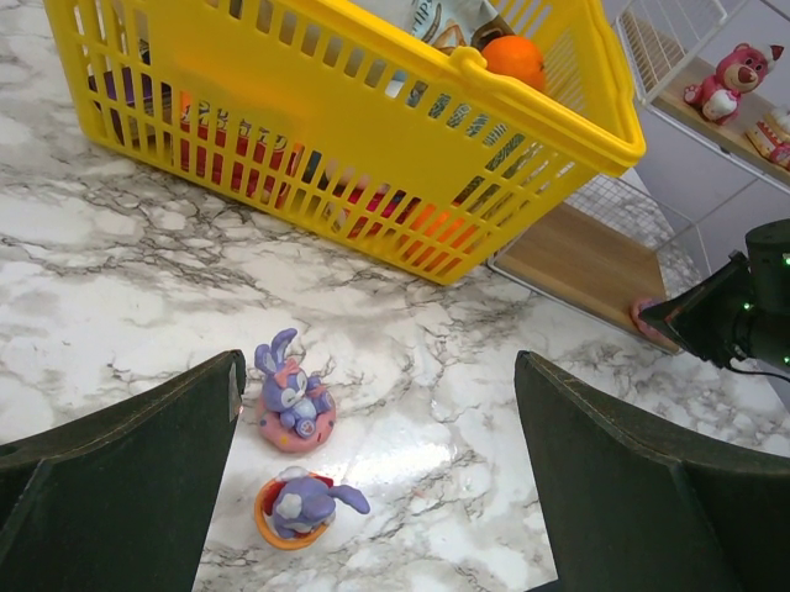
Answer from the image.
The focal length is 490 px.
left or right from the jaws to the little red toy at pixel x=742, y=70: right
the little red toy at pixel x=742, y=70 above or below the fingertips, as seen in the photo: above
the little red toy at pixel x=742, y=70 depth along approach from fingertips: 312 mm
